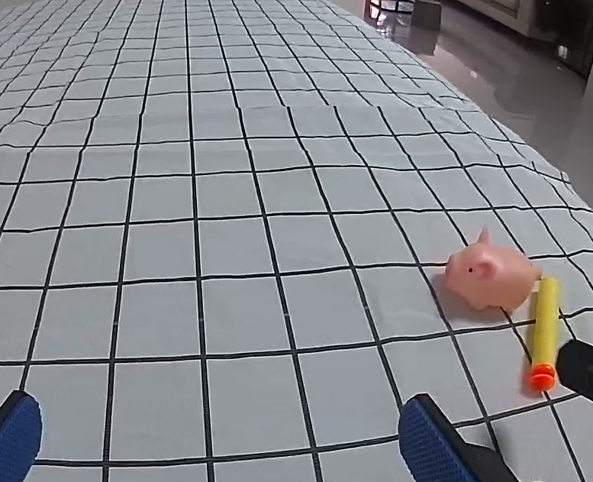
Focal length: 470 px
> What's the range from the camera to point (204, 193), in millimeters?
Somewhere near 279 millimeters.
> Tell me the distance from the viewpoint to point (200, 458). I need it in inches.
Depth: 6.1 inches.
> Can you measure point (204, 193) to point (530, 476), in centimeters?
That's roughly 23.2 centimeters.
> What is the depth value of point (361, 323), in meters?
Approximately 0.215 meters.
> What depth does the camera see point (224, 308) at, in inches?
The camera is 8.4 inches from point (224, 308).
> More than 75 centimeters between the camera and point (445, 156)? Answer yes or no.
no
